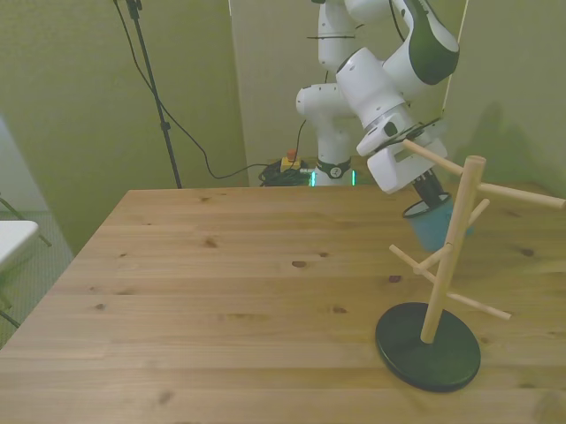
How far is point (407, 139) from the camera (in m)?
0.614
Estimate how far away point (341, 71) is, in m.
0.631
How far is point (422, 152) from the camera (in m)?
0.637
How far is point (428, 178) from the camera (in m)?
0.630
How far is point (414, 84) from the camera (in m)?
0.634
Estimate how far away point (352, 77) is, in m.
0.617
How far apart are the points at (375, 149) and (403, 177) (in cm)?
6.8
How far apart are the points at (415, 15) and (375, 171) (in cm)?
29.4
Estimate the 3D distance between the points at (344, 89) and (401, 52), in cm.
11.9
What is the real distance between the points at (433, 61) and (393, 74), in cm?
7.4
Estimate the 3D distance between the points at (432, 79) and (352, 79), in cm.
14.3
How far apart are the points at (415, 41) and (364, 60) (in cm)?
8.9
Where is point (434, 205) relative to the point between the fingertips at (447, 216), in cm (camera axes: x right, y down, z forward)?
-2.7, -2.1, -0.5
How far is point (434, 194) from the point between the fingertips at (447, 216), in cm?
5.3
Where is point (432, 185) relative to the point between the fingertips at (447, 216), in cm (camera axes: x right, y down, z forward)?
-3.4, -5.6, -1.1
